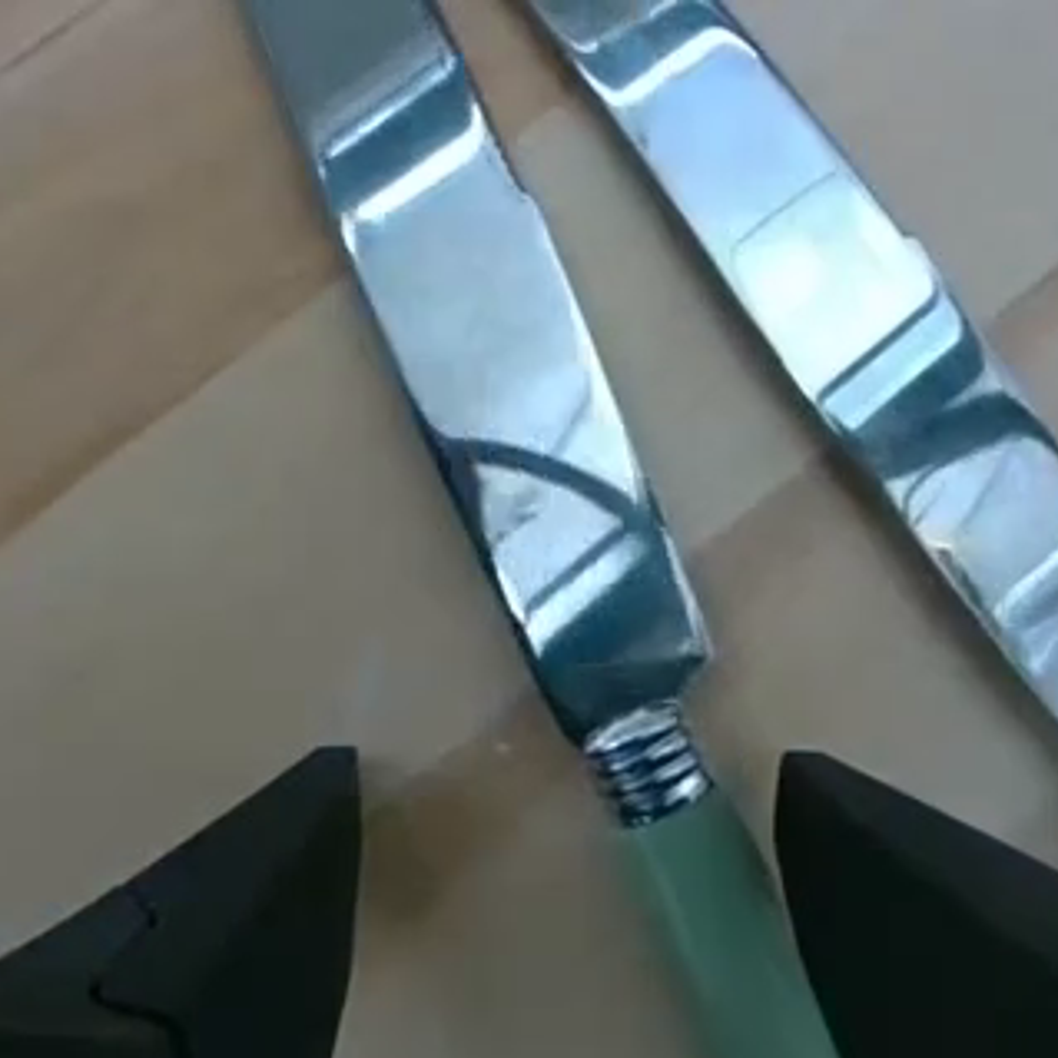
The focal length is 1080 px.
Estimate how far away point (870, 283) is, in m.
0.101
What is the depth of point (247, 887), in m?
0.074
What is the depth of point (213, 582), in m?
0.102
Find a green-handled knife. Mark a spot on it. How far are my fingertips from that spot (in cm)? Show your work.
Where the fingertips would meet: pixel (573, 795), depth ≈ 11.0 cm
Green-handled knife: pixel (432, 210), depth ≈ 9.7 cm
Ahead = object depth - fingertip depth = 9.7 - 11.0 = -1.3 cm
Right of the fingertips ≈ -1.4 cm
Down from the fingertips ≈ -5.5 cm
Straight-line distance = √(ahead² + right² + down²) = √((-1.3)² + (-1.4)² + (-5.5)²) = 5.8 cm
